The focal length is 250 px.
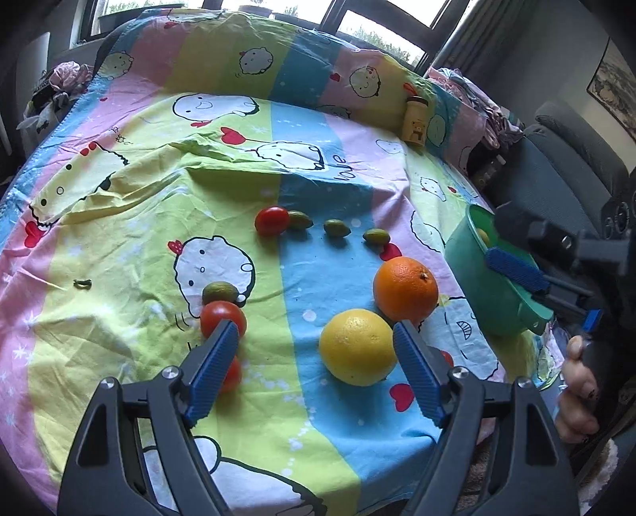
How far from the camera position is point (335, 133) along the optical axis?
16.14 inches

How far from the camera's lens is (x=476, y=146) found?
26.44 inches

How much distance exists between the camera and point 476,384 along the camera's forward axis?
0.061 m

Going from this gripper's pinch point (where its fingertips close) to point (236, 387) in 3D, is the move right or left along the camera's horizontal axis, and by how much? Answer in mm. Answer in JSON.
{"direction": "left", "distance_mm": 56}

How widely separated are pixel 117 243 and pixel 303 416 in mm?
202

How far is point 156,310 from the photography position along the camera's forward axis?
12.3cm

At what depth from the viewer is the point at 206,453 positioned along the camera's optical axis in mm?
94

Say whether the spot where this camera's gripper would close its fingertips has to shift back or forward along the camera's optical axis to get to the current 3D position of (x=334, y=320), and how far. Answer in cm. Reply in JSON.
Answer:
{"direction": "forward", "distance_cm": 3.2}

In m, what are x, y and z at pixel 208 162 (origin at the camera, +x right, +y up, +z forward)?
(-0.114, 0.100, 0.218)

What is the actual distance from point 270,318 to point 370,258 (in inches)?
5.24

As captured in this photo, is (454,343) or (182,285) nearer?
(182,285)

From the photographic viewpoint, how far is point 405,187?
1.072ft

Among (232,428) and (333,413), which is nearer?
(232,428)

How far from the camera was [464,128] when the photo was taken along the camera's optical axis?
62.5 cm

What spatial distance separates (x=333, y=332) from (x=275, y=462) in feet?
0.310

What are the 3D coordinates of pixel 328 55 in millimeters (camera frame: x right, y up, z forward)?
(23, 501, 441)

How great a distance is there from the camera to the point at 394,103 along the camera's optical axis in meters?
0.535

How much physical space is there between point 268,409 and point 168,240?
140mm

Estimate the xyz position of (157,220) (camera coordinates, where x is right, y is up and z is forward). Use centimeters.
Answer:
(-13.3, 3.2, 16.6)

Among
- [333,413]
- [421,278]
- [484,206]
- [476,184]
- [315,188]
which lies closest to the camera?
[333,413]

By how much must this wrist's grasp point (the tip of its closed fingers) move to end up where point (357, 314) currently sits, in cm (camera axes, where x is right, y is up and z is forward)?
(2.6, -0.3, 3.4)

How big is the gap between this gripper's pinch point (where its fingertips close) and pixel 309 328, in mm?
63

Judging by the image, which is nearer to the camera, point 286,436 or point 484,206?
point 286,436

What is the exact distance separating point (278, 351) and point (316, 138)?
343 millimetres

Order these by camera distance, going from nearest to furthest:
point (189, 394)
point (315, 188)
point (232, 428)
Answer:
point (189, 394) < point (232, 428) < point (315, 188)

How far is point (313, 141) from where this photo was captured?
14.28 inches

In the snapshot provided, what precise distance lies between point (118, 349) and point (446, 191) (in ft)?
1.947
